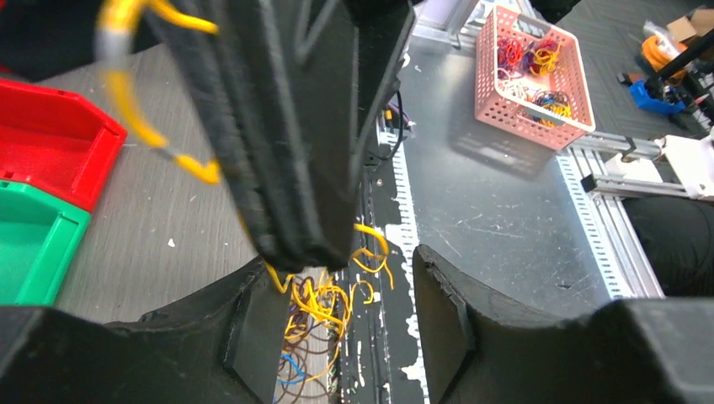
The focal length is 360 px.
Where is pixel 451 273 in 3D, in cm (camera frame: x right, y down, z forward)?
(2.8, 2.0, 10.6)

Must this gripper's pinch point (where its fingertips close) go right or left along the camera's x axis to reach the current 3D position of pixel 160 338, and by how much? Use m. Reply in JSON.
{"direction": "left", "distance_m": 0.025}

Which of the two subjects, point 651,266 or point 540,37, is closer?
point 651,266

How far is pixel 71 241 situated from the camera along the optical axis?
0.378m

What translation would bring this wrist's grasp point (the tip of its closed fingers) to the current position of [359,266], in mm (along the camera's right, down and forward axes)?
(6, 66, 344)

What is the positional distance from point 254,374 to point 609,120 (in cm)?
289.3

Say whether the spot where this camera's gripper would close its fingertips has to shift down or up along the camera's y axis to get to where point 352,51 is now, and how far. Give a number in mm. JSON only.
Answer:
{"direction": "up", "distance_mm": 55}

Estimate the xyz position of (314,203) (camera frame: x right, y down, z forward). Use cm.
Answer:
(-0.6, 0.0, 5.6)

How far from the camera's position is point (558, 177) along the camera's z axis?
27.59 inches

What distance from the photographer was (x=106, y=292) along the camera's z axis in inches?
15.51

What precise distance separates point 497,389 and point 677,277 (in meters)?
0.866

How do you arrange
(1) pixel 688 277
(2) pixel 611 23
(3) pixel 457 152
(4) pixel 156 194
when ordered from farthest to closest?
(2) pixel 611 23, (1) pixel 688 277, (3) pixel 457 152, (4) pixel 156 194

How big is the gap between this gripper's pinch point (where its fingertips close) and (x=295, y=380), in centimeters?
32.3

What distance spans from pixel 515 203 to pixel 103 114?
24.53 inches

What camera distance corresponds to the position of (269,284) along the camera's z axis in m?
0.113

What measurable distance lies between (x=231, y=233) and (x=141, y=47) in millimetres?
339

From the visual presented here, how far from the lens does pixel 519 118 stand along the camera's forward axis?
674 mm

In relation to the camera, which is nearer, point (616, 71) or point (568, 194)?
point (568, 194)

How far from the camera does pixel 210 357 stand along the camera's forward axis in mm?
68

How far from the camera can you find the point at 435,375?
0.350 feet

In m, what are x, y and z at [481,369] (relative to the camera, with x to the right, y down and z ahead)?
(0.023, 0.031, 0.068)

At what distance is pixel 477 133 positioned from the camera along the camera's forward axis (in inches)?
27.27

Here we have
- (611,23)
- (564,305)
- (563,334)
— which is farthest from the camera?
(611,23)

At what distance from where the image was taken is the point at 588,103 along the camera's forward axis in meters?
0.697

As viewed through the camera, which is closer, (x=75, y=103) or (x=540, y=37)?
(x=75, y=103)

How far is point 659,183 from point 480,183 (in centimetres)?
42.9

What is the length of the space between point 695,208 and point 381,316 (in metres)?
0.697
